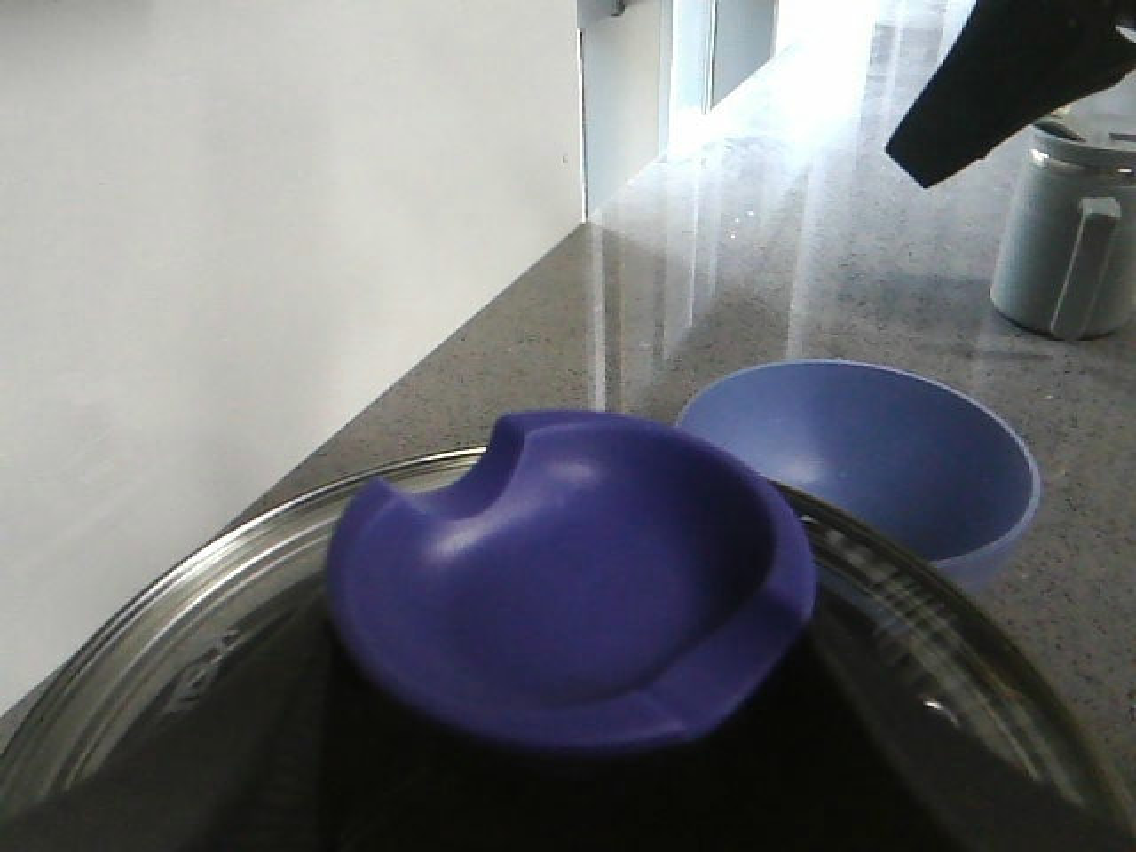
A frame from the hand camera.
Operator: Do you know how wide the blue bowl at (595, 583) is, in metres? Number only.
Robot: 0.061
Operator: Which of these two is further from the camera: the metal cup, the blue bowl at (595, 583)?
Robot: metal cup
